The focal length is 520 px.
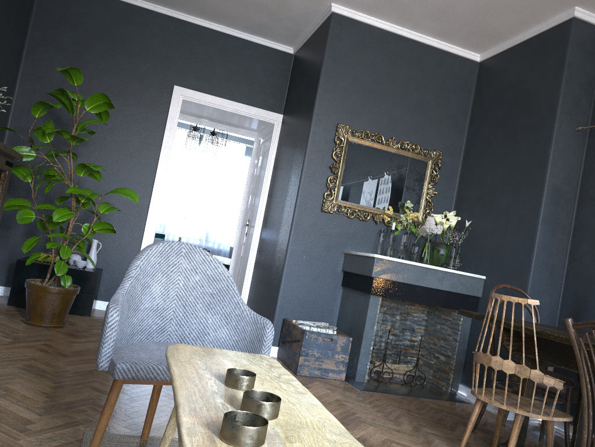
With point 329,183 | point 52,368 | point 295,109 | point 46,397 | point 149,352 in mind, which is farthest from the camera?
point 295,109

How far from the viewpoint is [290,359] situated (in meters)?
3.90

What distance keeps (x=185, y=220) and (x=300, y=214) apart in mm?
5728

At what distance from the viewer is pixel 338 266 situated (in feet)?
14.5

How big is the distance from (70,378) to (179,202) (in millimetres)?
7065

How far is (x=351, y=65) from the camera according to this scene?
445 cm

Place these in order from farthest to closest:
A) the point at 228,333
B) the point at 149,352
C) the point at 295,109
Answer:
the point at 295,109 > the point at 228,333 > the point at 149,352

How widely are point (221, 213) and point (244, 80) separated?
4.72m

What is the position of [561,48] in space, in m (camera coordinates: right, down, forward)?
(1.97, -1.36, 3.84)

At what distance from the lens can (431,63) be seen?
15.4 feet

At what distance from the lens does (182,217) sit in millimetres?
9625

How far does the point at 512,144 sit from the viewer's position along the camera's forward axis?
4152 mm

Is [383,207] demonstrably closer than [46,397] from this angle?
No

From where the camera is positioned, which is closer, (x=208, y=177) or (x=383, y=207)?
(x=383, y=207)

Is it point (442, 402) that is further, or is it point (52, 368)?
point (442, 402)

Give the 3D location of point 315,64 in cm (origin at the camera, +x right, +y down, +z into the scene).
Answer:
(16, -148, 459)

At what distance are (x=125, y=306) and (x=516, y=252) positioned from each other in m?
3.02

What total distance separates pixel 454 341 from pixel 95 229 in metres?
2.95

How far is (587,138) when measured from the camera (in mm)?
3824

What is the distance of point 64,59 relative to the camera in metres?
4.83

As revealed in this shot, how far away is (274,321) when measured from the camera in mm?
4268

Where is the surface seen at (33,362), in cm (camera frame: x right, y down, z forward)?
(-145, 72, 283)

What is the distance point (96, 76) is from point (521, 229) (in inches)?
158
